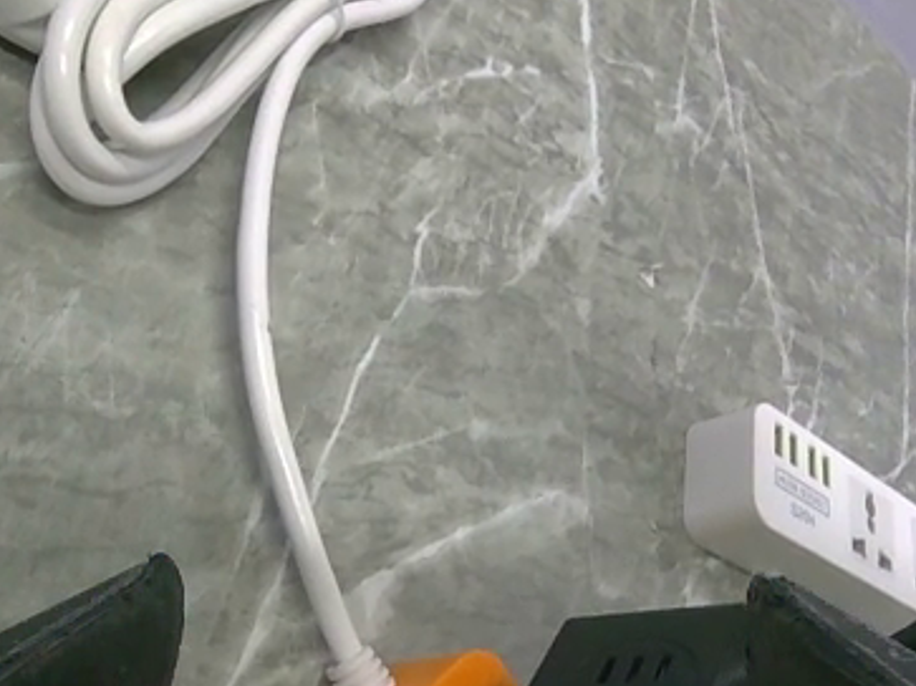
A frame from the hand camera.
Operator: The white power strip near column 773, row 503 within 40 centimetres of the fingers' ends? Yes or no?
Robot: yes
